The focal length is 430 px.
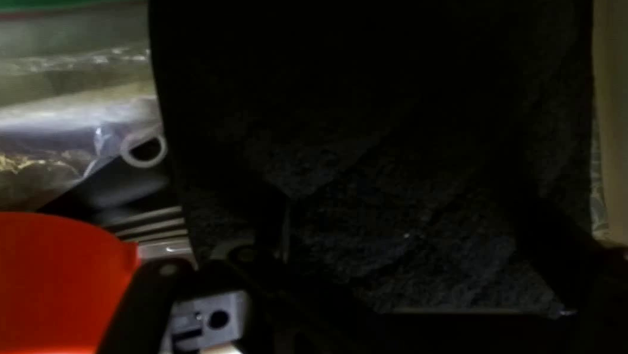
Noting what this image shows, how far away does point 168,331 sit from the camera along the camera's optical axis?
0.091 metres

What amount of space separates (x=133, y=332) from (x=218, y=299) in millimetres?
27

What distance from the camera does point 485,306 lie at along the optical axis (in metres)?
0.160

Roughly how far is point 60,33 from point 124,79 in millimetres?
27

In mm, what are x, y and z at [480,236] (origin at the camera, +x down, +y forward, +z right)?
(21, 156, 60)

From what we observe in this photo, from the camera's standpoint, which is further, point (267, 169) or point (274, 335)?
point (267, 169)

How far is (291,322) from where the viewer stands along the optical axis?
0.091 meters

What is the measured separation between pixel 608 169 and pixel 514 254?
9.9 cm

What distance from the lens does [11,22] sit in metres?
0.151

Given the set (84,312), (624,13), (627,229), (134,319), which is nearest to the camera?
(134,319)

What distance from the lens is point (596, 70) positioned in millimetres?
200

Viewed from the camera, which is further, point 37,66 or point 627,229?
point 627,229

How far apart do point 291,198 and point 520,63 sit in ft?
0.304

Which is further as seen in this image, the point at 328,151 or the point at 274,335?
the point at 328,151

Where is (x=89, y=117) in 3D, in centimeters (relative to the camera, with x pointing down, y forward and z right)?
(-2.0, 15.1, -7.7)

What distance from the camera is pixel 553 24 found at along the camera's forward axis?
0.490 ft

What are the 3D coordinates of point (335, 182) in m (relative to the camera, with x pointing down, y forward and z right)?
(0.002, 0.150, 0.008)

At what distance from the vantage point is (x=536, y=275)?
0.531 feet

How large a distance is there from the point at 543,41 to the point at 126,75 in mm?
146

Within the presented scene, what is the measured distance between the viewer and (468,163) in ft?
0.504

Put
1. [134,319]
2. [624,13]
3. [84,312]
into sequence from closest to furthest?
[134,319], [84,312], [624,13]

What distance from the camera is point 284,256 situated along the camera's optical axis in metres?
0.141

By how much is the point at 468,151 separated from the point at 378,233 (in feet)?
0.141
